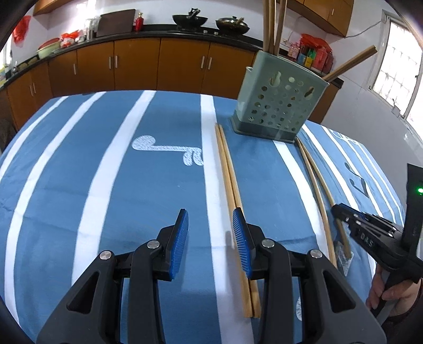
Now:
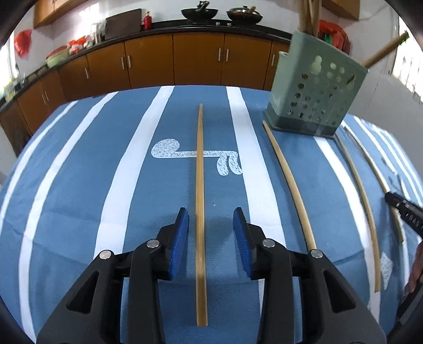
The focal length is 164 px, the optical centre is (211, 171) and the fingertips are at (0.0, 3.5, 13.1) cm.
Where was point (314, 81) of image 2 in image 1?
[273, 92]
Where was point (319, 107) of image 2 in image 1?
[278, 115]
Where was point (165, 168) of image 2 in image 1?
[142, 158]
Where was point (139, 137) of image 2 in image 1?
[123, 132]
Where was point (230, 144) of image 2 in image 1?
[196, 142]
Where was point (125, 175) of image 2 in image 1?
[109, 162]
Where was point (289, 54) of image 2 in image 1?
[253, 69]
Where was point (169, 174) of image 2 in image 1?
[145, 163]
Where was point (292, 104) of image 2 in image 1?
[253, 112]
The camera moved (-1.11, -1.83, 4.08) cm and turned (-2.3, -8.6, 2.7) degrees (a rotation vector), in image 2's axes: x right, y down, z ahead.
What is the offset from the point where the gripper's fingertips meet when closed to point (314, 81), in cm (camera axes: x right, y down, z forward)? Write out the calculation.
In image 1: (273, 92)
Lens distortion: too large to triangulate
Estimated depth ≈ 15.2 cm
Right of the camera ≈ 13.0 cm
Down from the camera ≈ -11.4 cm
Offset = (right, down, depth) − fingertips = (13.0, -11.4, 15.2) − (0.0, 3.5, 13.1) = (13.0, -14.9, 2.1) cm
Between the fingers? no
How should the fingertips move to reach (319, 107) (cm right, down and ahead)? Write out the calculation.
In image 1: (278, 115)
Lens distortion: too large to triangulate
Estimated depth ≈ 18.3 cm
Right of the camera ≈ 15.5 cm
Down from the camera ≈ -9.2 cm
Offset = (right, down, depth) − fingertips = (15.5, -9.2, 18.3) − (0.0, 3.5, 13.1) = (15.5, -12.7, 5.2) cm
Between the fingers? no
